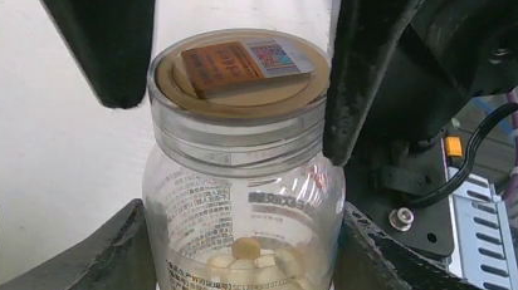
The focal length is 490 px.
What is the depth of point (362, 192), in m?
0.284
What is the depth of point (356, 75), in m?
0.079
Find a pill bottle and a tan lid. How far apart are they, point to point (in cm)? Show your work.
Pill bottle: pixel (244, 195), depth ≈ 10.2 cm
Tan lid: pixel (287, 94), depth ≈ 9.5 cm
Offset in the image plane ≈ 2.2 cm
Depth offset = 10.2 − 9.5 = 0.7 cm
Total distance = √(offset in the image plane² + depth offset²) = √(2.2² + 0.7²) = 2.3 cm
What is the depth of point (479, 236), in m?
0.298
